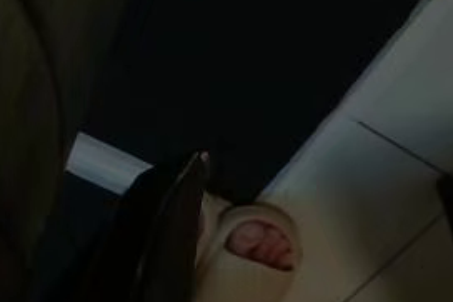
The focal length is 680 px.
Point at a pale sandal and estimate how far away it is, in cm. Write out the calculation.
Pixel: (240, 291)
Edge pixels: (208, 248), (287, 288)
Size in the image = sqrt((287 - 208)^2 + (288 - 248)^2) = 89 px
Real size ≈ 9.4 cm
Depth = focal length * real size / size in the image = 680 * 9.4 / 89 = 71.8 cm
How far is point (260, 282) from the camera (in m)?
0.68
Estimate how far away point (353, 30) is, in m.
0.57
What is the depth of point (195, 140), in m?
0.64
